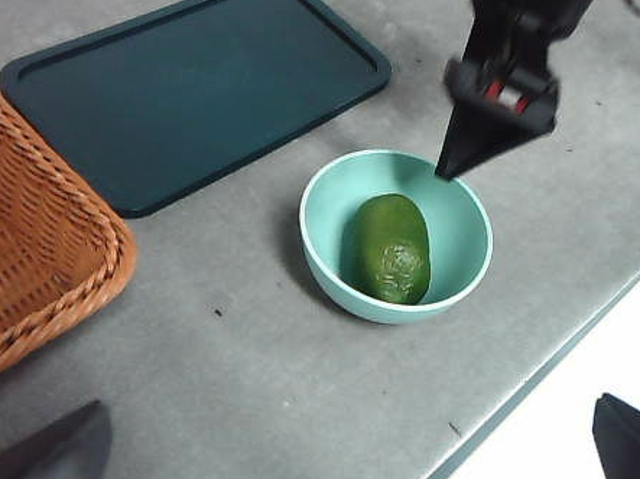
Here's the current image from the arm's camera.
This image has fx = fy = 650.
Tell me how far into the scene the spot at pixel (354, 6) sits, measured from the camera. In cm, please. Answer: About 60.5 centimetres.
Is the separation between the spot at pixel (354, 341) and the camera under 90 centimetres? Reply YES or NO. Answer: YES.
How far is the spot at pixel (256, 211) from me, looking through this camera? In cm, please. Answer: About 45.4 centimetres.
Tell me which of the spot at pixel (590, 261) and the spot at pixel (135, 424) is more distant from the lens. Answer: The spot at pixel (590, 261).
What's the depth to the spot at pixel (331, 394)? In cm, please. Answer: About 38.3 centimetres.
